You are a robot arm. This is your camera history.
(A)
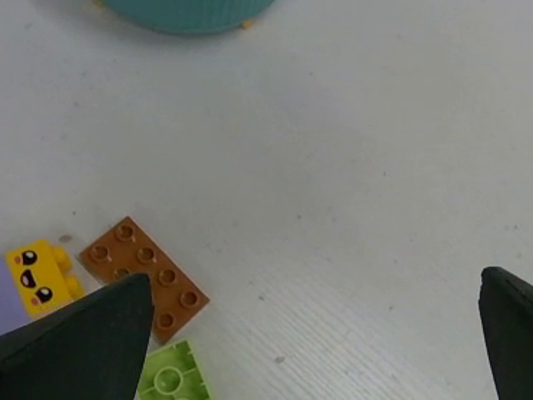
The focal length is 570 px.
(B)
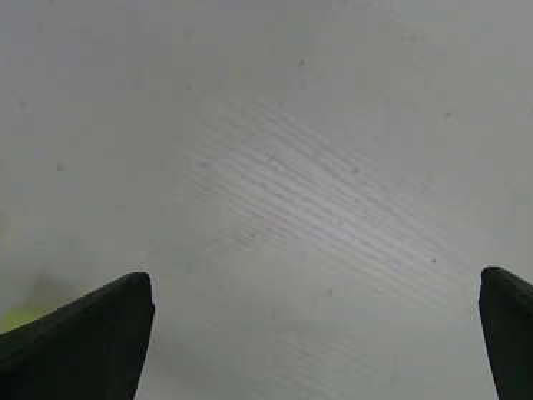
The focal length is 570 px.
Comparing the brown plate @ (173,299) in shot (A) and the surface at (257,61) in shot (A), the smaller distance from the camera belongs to the brown plate @ (173,299) in shot (A).
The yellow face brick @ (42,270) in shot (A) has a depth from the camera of 272 millimetres.
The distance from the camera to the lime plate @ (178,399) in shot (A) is 271 millimetres.
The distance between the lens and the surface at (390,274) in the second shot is 298 millimetres.
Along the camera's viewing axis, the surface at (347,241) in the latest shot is 296 millimetres out.
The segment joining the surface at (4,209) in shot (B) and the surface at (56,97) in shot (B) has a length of 58 millimetres.
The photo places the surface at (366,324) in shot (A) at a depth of 318 millimetres.
